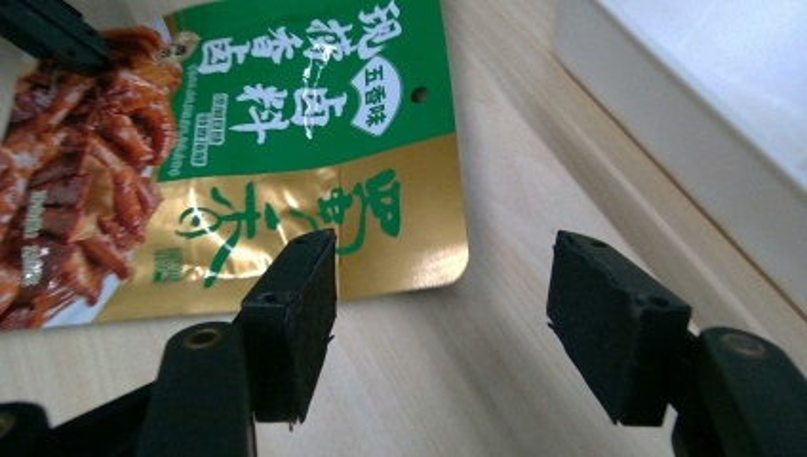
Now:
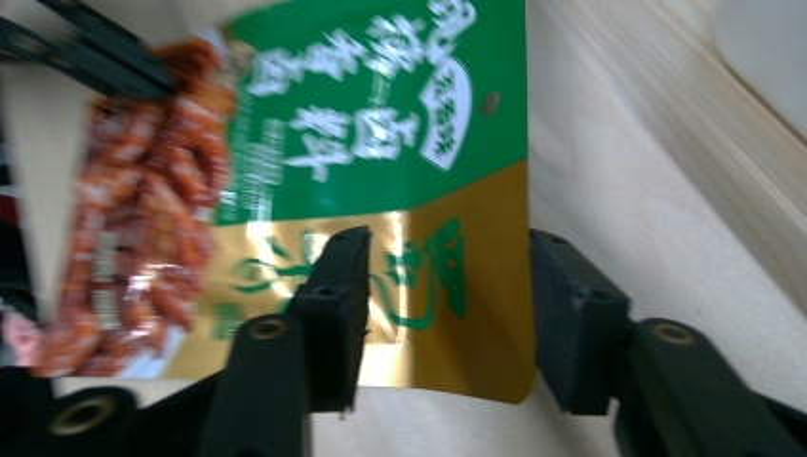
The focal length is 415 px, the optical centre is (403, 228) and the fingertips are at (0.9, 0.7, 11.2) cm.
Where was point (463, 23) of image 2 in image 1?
[389, 33]
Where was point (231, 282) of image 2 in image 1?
[174, 229]
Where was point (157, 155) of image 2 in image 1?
[97, 121]
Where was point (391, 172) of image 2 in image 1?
[322, 135]
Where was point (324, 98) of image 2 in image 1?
[265, 77]
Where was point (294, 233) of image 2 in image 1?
[235, 185]
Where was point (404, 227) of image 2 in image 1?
[335, 177]
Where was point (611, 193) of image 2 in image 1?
[493, 152]
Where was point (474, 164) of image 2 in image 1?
[405, 133]
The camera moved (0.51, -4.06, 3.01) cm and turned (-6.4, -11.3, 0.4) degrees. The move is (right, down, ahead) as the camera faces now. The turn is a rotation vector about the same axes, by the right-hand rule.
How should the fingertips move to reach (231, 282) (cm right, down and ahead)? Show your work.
In image 1: (174, 229)
Lens distortion: small
Without the rotation = (174, 229) rotated by (6.4, 11.3, -0.4) degrees = (270, 185)
Shift in y = 185 - 282 = -97 px
Pixels from centre = 185 - 228 = -43 px
Depth = (focal length × move down - pixels from centre × move ahead) / shift = (415 × (-4.06) - (-43) × 3.01) / (-97) = (-1684.9 - (-129.43)) / (-97) = -1555.47 / (-97) = 16.0 cm
Right of the camera = (x - centre x) × depth / focal length = (231 - 403) × 16.0 / 415 = -6.6 cm
Down from the camera = (y - centre y) × depth / focal length = (282 - 228) × 16.0 / 415 = 2.1 cm
Offset = (right, down, depth) - fingertips = (-6.6, 2.1, 16.0) - (0.9, 0.7, 11.2) = (-7.5, 1.4, 4.8) cm
Is that point where the fingertips would close? no
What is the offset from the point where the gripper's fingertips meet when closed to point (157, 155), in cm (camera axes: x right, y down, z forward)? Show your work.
In image 1: (97, 121)
Lens distortion: small
Without the rotation = (97, 121) rotated by (6.4, 11.3, -0.4) degrees = (200, 87)
Shift in y = 87 - 155 = -68 px
Pixels from centre = 87 - 228 = -141 px
Depth = (focal length × move down - pixels from centre × move ahead) / shift = (415 × (-4.06) - (-141) × 3.01) / (-68) = (-1684.9 - (-424.41)) / (-68) = -1260.49 / (-68) = 18.5 cm
Right of the camera = (x - centre x) × depth / focal length = (157 - 403) × 18.5 / 415 = -11.0 cm
Down from the camera = (y - centre y) × depth / focal length = (155 - 228) × 18.5 / 415 = -3.3 cm
Offset = (right, down, depth) - fingertips = (-11.0, -3.3, 18.5) - (0.9, 0.7, 11.2) = (-11.9, -4.0, 7.3) cm
Is that point where the fingertips would close? no
